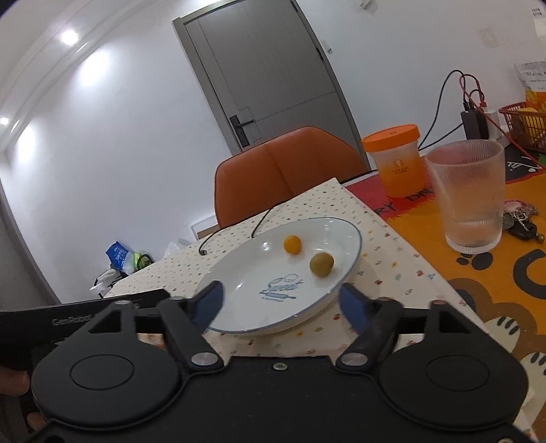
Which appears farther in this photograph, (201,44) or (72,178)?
(72,178)

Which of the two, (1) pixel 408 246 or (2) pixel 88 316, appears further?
(1) pixel 408 246

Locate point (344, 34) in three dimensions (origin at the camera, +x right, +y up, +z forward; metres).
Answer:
(0.342, 1.033, 1.061)

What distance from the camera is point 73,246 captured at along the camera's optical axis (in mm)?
1816

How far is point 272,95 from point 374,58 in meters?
0.795

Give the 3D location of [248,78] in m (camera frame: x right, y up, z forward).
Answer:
(-0.218, 0.996, 1.509)

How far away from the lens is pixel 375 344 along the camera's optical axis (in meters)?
0.063

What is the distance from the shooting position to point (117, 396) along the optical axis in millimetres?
36

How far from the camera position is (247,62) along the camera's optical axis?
1470 mm

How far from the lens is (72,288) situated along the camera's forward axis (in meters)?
1.965

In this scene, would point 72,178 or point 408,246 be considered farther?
point 72,178

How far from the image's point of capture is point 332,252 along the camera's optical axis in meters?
0.297

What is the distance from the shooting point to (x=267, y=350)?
0.214 m

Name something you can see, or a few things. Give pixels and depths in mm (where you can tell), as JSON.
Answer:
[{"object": "ribbed glass", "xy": [468, 194]}, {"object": "white plate", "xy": [238, 292], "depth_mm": 313}, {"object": "orange-lidded tub", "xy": [396, 159], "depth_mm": 355}]

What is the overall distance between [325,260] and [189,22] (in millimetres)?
1973

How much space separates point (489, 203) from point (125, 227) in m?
2.182

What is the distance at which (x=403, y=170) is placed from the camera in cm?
35.9

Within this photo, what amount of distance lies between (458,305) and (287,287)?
18.7 centimetres
